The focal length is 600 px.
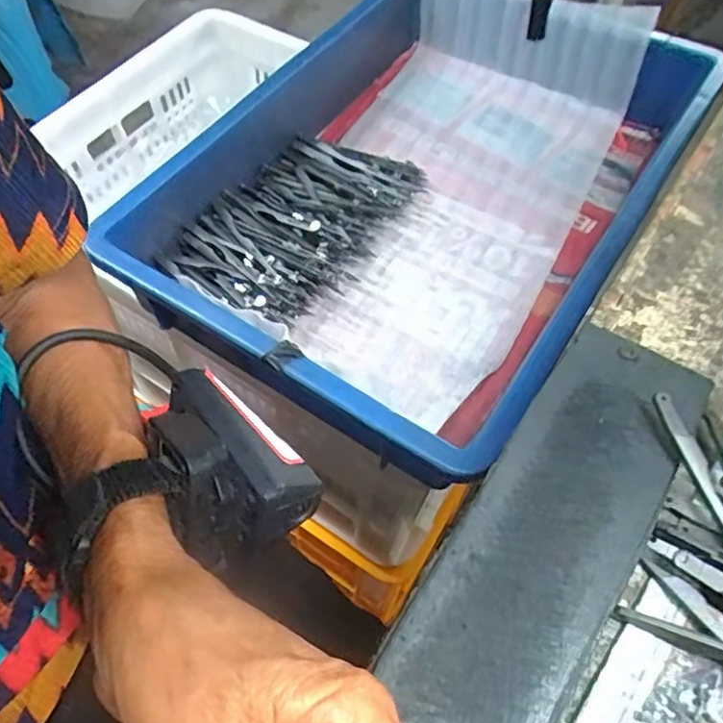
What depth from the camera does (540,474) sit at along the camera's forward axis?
0.25m

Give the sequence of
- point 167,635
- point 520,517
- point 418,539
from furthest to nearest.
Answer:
point 418,539 > point 520,517 > point 167,635

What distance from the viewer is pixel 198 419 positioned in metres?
0.21

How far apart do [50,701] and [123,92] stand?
0.56 metres

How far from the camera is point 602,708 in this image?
21.5cm

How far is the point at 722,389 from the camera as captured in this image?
28.7cm

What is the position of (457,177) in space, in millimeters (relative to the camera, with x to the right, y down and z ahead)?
(79, -154, 516)

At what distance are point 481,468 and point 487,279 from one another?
0.20m

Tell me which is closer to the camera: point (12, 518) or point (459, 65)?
point (12, 518)

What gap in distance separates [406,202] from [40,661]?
382 millimetres

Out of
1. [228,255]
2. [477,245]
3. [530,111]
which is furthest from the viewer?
[530,111]

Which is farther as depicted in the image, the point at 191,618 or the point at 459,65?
the point at 459,65

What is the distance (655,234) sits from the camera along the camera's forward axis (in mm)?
332

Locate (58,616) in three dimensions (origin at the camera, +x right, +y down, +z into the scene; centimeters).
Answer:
(-13.4, 11.3, 25.2)

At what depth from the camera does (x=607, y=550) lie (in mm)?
235

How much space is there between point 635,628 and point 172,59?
2.147 ft

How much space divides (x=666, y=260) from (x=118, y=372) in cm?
27.7

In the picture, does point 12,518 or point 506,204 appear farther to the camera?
point 506,204

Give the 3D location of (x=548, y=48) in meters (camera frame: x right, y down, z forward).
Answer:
(0.155, -0.263, 0.527)

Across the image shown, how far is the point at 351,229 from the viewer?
441mm

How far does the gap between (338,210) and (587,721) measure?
1.132ft

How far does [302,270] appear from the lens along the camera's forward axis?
409 mm

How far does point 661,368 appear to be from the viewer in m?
0.28
